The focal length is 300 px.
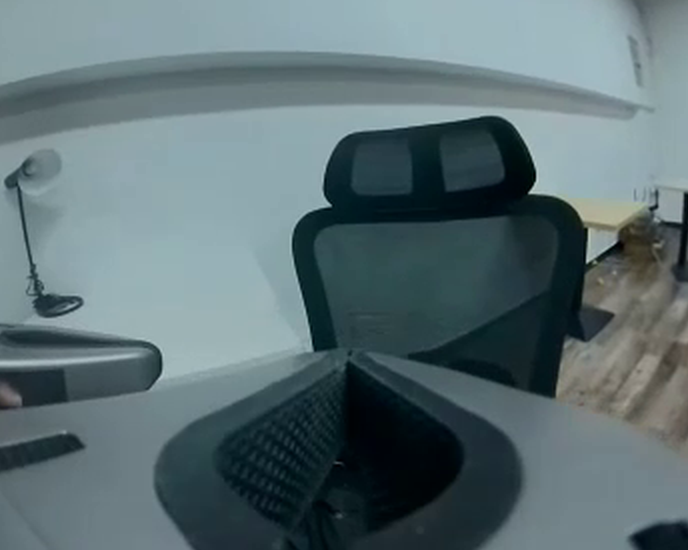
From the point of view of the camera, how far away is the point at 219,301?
41.15 inches

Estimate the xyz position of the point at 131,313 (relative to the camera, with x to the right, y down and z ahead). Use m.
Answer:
(-0.728, 0.158, 0.938)

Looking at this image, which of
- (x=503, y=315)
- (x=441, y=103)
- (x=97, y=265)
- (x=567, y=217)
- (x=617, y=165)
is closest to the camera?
(x=567, y=217)

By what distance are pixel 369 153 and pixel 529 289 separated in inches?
14.60

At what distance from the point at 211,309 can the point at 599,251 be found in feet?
9.509

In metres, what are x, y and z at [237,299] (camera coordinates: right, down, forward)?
(-0.381, 0.094, 1.068)

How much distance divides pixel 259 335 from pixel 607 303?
2.149 meters

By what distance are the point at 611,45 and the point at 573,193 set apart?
1.424 metres

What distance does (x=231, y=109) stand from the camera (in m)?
0.873

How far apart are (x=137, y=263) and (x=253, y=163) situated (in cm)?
52.0

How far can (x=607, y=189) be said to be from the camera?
1955 millimetres

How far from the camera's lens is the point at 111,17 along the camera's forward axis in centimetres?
53.7

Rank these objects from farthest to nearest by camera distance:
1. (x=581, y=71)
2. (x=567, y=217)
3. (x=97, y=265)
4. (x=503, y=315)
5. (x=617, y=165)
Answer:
(x=617, y=165)
(x=581, y=71)
(x=97, y=265)
(x=503, y=315)
(x=567, y=217)

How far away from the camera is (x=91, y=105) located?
27.39 inches

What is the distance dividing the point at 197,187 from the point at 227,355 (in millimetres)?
622

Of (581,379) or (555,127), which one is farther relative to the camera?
(555,127)

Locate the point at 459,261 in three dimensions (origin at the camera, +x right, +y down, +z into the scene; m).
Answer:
(0.204, -0.020, 0.519)

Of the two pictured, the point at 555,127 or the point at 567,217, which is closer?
the point at 567,217

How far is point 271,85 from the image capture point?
896 millimetres

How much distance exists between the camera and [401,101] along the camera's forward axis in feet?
3.589

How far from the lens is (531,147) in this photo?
4.794 feet

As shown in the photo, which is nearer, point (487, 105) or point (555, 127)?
point (487, 105)

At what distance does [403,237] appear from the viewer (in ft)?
1.768
